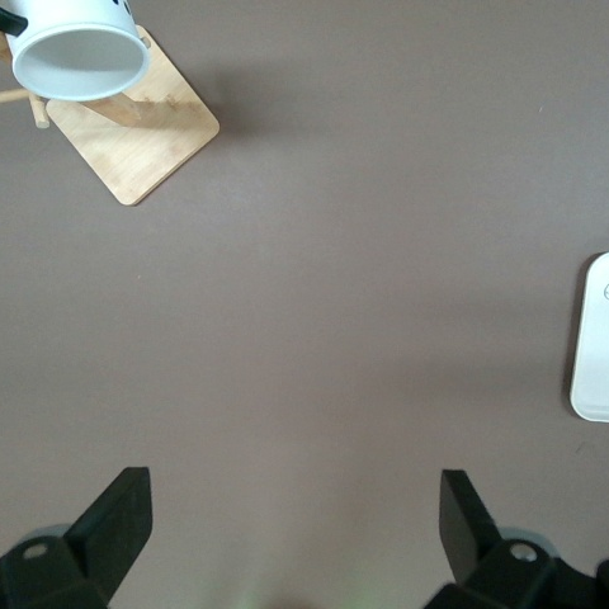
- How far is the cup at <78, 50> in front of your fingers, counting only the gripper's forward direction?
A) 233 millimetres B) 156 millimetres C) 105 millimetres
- A
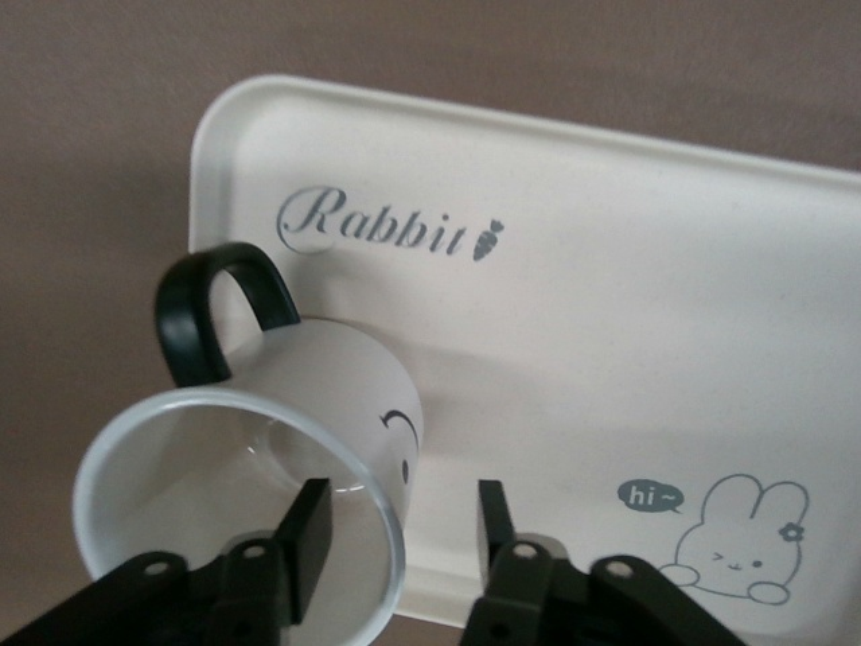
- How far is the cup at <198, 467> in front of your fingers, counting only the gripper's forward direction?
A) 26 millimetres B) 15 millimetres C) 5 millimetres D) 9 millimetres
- A
